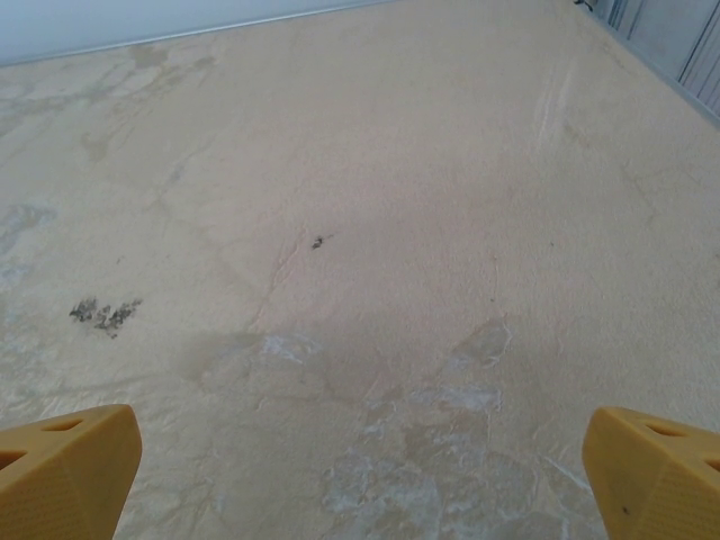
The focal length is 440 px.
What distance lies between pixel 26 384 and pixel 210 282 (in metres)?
0.081

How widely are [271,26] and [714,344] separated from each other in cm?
35.9

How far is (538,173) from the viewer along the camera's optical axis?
22.4 cm

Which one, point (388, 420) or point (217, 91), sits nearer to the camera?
point (388, 420)

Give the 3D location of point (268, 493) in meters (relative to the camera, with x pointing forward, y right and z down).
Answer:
(0.143, -0.029, 0.074)

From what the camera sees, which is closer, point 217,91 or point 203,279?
point 203,279

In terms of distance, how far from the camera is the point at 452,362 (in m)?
0.166

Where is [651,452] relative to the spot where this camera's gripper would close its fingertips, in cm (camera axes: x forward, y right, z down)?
(-2.1, 4.8, -0.3)

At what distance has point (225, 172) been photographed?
0.810 ft

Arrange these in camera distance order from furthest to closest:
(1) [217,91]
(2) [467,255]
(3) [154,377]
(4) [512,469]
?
(1) [217,91]
(2) [467,255]
(3) [154,377]
(4) [512,469]

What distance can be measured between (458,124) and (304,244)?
120 mm

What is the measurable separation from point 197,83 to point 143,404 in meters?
0.234

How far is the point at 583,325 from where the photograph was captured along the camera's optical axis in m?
0.170

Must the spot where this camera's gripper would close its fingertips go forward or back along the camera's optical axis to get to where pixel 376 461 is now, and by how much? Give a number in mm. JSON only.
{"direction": "forward", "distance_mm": 53}

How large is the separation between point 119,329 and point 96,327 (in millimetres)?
11

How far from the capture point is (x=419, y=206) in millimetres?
218

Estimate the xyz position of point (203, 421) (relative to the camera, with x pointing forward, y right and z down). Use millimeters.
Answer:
(160, -56, 56)

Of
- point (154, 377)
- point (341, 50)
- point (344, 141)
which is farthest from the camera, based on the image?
point (341, 50)

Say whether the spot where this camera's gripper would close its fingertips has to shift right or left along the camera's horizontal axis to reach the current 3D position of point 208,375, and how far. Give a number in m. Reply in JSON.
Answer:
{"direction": "left", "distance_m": 0.058}

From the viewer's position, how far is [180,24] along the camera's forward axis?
0.415 metres

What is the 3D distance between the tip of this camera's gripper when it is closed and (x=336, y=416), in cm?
6.7

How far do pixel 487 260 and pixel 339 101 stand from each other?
0.495ft

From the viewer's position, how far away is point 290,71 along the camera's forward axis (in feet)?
1.016

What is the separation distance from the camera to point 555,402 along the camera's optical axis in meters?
0.154

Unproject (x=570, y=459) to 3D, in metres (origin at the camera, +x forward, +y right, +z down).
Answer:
(0.142, 0.069, 0.062)

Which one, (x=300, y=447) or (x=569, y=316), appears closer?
(x=300, y=447)

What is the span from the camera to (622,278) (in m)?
0.182
